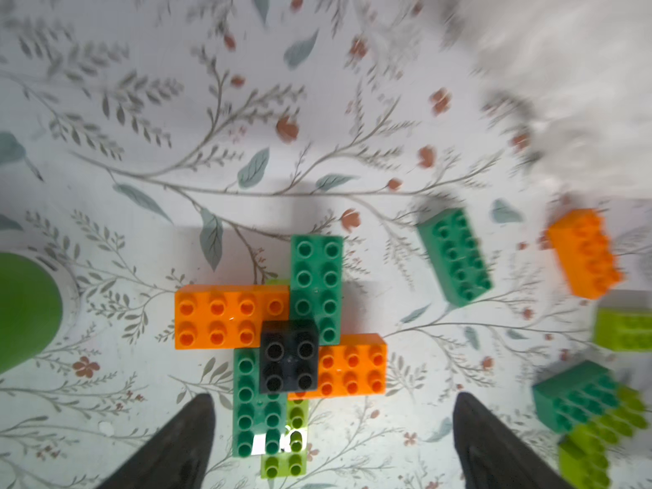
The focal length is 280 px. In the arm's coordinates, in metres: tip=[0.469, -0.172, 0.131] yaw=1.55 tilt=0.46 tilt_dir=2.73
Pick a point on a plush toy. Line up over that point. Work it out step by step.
Plush toy: at (635, 77)
Going straight down, the gripper lands at: (319, 345)
Error right in the image ≈ 0.123 m
Error up in the image ≈ 0.114 m
Image right, in the arm's axes = (cos(yaw), sin(yaw)) = (cos(1.55), sin(1.55)) = (0.021, 1.000)
Image up, in the arm's axes = (-sin(yaw), cos(yaw)) = (-1.000, 0.021)
Move = error right · image right + error up · image up = 0.123 · (0.021, 1.000) + 0.114 · (-1.000, 0.021) = (-0.111, 0.125) m
Target = tip + move = (0.469, -0.172) + (-0.111, 0.125) = (0.358, -0.047) m
Distance to move = √((-0.111)² + 0.125²) = 0.167 m
Lined up already (within 0.02 m)? 0.167 ≥ 0.02, so no
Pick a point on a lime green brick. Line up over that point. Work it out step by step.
Lime green brick: at (626, 329)
Going straight down, the gripper lands at: (319, 345)
Error right in the image ≈ 0.258 m
Error up in the image ≈ -0.021 m (measured in the arm's xy plane; from this camera angle, the point appears above the landing spot)
Image right, in the arm's axes = (cos(yaw), sin(yaw)) = (cos(1.55), sin(1.55)) = (0.021, 1.000)
Image up, in the arm's axes = (-sin(yaw), cos(yaw)) = (-1.000, 0.021)
Move = error right · image right + error up · image up = 0.258 · (0.021, 1.000) + (-0.021) · (-1.000, 0.021) = (0.026, 0.258) m
Target = tip + move = (0.469, -0.172) + (0.026, 0.258) = (0.495, 0.086) m
Distance to move = √(0.026² + 0.258²) = 0.259 m
Lined up already (within 0.02 m)? 0.259 ≥ 0.02, so no
